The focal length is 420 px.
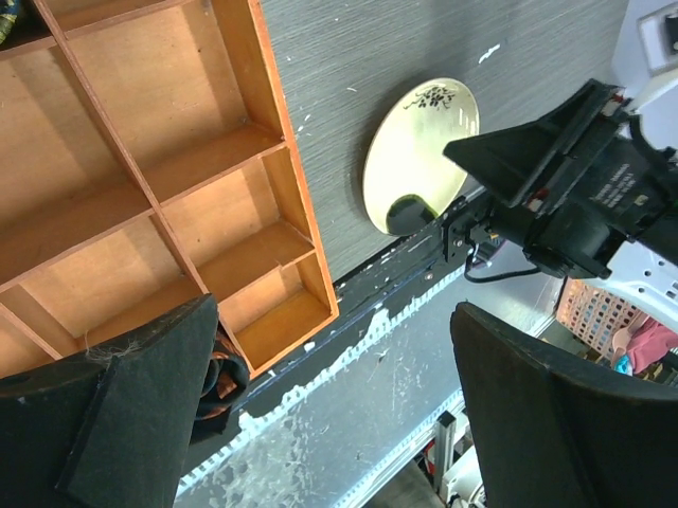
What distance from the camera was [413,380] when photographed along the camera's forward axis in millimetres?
651

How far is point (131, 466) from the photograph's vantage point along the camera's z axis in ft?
0.289

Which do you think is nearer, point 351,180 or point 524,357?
point 524,357

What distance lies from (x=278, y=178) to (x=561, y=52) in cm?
39.8

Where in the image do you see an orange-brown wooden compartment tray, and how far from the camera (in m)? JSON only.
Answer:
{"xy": [159, 159], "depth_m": 0.246}

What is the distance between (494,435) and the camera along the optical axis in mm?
108

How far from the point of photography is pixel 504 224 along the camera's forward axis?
0.511 meters

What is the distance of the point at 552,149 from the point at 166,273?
284 mm

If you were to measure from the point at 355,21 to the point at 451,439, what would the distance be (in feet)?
2.737

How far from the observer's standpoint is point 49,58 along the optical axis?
0.193 meters

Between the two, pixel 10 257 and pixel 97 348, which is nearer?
pixel 97 348

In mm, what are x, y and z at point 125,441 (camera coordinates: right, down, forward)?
(-45, 39, 85)

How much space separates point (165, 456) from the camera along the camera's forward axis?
0.345 feet

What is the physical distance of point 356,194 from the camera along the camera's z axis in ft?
1.230

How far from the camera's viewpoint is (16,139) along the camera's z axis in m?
0.200

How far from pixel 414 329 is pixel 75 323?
1.360 feet

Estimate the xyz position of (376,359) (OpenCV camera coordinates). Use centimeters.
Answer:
(4.8, 13.6, 54.2)

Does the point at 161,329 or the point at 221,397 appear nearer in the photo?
the point at 161,329
